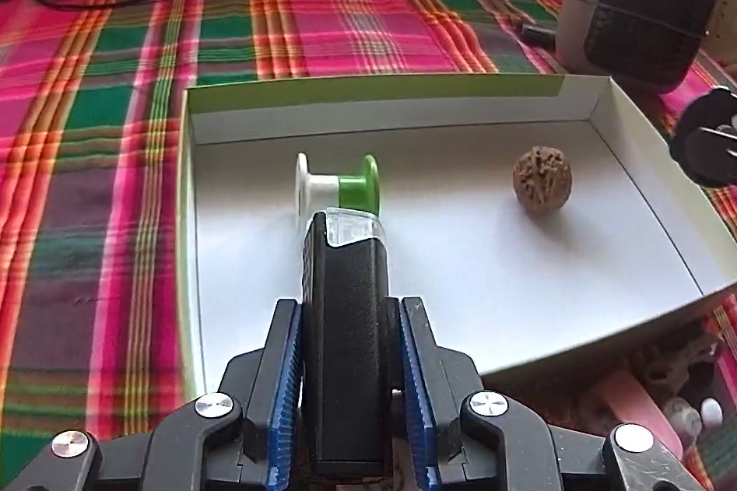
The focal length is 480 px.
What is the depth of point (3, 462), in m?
0.12
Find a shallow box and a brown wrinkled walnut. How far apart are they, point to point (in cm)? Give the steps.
Shallow box: pixel (636, 256), depth: about 20.8 cm
Brown wrinkled walnut: pixel (541, 175), depth: about 20.6 cm
Offset across the image: about 6.9 cm
Depth offset = 20.8 - 20.6 = 0.2 cm
Total distance = sqrt(offset across the image^2 + depth offset^2) = sqrt(6.9^2 + 0.2^2) = 6.9 cm
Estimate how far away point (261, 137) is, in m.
0.23
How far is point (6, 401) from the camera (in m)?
0.13
